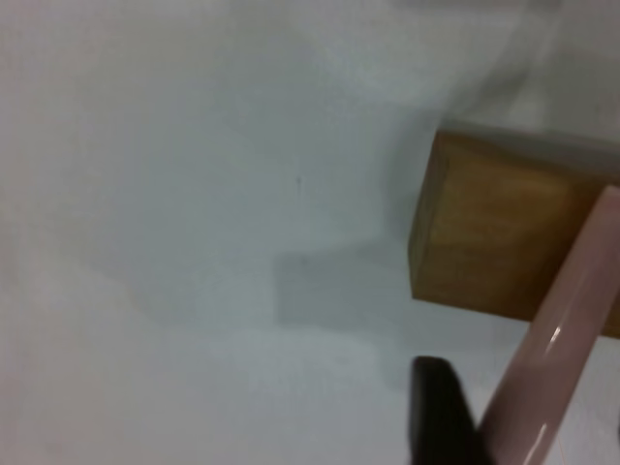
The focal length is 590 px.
**Estimate depth: the wooden block @ (505, 237).**
About 120 millimetres

**Estimate depth: the pink handle @ (557, 357).**
About 111 millimetres

**Estimate depth: the spot at (224, 313).**
About 161 millimetres

**Estimate depth: the spot at (531, 291).**
About 122 millimetres

**Estimate depth: the spot at (389, 114).**
About 136 millimetres

**Estimate depth: the spot at (495, 187).**
About 119 millimetres

**Camera-to-spot at (610, 224) range?**
About 112 millimetres

